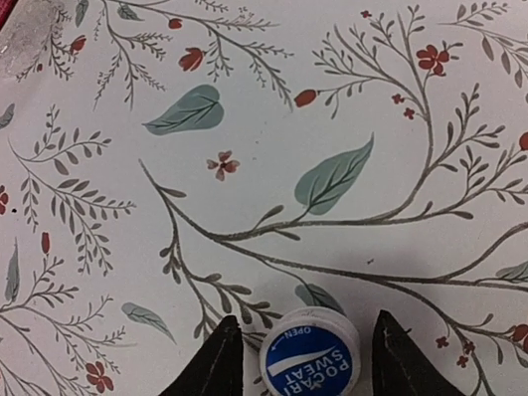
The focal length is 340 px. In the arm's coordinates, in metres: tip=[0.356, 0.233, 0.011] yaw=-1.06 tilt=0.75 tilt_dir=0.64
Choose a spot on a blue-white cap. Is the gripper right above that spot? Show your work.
Blue-white cap: pixel (310, 355)
Where the gripper would land: (305, 328)
Error right in the picture ≈ 0.002 m
Error up in the picture ≈ -0.006 m
Picture right, in the arm's axes = (cos(yaw), sin(yaw)) = (cos(-1.06), sin(-1.06)) = (0.489, -0.872)
Picture up, in the arm's axes = (-sin(yaw), cos(yaw)) = (0.872, 0.489)
Move = error right × picture right + error up × picture up = 0.002 × (0.489, -0.872) + (-0.006) × (0.872, 0.489) = (-0.004, -0.005) m
Goal = tip + move = (0.356, 0.233) + (-0.004, -0.005) = (0.352, 0.228) m
Length of the move = √((-0.004)² + (-0.005)²) = 0.006 m
Lined up (within 0.02 m)? 0.006 < 0.02, so yes
